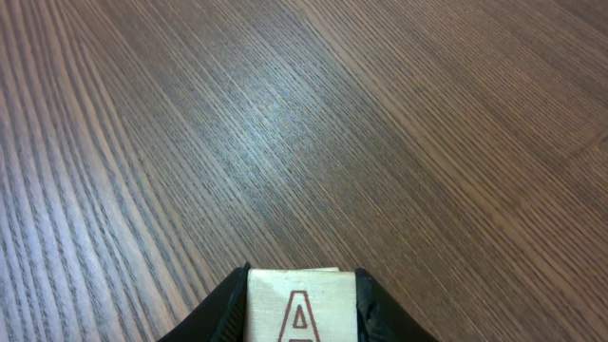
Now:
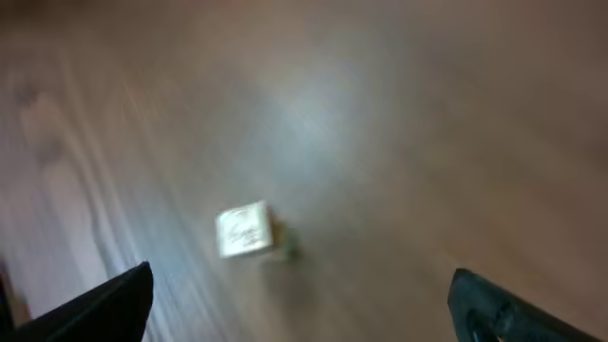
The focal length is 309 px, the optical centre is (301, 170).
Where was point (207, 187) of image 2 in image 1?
[147, 171]
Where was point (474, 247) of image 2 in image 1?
out of view
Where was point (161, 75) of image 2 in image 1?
out of view
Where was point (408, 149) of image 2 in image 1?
[513, 139]
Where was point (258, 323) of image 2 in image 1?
out of view
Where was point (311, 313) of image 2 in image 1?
out of view
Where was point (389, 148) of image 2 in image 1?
[480, 134]
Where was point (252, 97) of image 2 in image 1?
[241, 22]
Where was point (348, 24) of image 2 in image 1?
out of view
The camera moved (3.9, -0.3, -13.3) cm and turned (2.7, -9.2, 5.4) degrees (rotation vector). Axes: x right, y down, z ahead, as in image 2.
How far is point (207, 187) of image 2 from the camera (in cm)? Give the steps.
Same point in image 1: (147, 171)
Lens distortion: small
Without the rotation = (147, 171) rotated by (-2.7, 9.2, -5.4) degrees = (206, 196)
Disparity in y = 196 - 187 = 9 px, too small to triangulate
Depth ~ 30.5 cm
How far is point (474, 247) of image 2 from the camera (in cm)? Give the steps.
Same point in image 1: out of view, so can't triangulate
Depth ~ 23.7 cm
